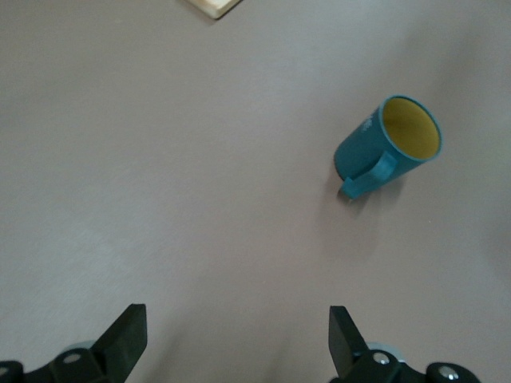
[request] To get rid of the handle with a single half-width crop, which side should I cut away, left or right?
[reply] right
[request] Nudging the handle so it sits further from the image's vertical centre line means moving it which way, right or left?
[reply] right
